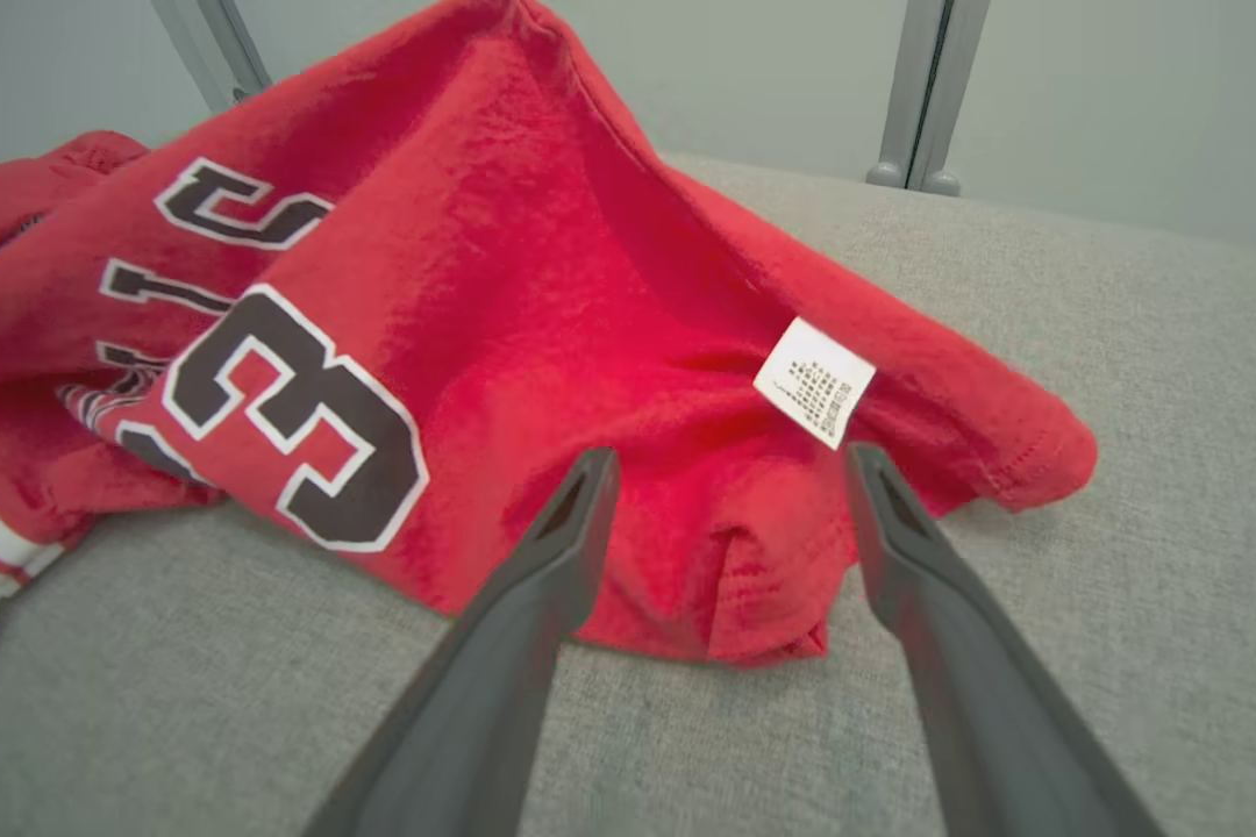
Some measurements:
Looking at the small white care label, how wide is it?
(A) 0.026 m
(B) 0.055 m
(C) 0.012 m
A
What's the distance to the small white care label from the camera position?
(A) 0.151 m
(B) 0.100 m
A
